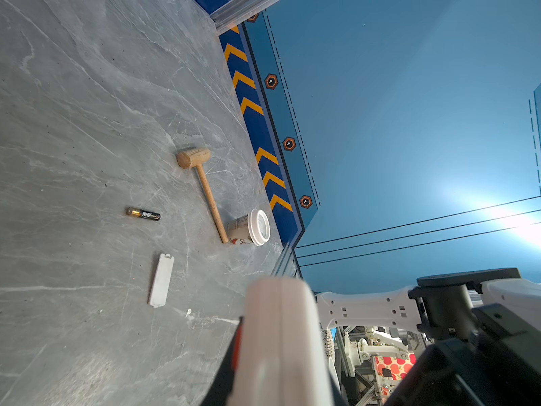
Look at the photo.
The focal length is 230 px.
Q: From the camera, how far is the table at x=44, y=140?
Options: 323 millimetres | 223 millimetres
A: 223 millimetres
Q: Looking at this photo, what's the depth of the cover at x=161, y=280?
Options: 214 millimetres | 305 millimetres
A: 305 millimetres
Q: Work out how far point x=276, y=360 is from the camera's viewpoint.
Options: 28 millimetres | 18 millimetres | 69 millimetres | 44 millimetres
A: 69 millimetres
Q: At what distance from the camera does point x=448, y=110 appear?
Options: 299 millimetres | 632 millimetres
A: 632 millimetres
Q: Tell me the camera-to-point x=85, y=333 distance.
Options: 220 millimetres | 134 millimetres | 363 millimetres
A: 220 millimetres
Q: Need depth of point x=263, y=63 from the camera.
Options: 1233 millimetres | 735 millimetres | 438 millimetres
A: 735 millimetres
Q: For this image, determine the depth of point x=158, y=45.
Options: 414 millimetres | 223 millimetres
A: 414 millimetres
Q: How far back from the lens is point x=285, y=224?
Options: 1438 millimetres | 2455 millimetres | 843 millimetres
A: 843 millimetres
